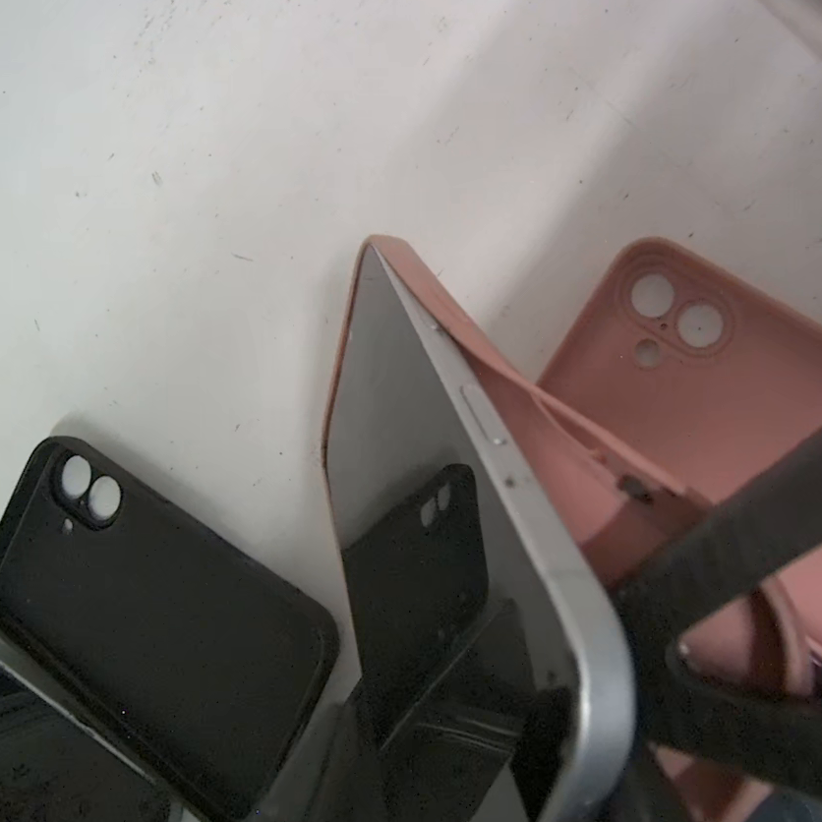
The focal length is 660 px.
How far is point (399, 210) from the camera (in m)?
0.256
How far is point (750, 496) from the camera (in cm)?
8.7
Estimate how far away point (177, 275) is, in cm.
28.0
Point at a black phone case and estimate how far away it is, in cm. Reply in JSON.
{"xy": [184, 641], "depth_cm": 23.8}
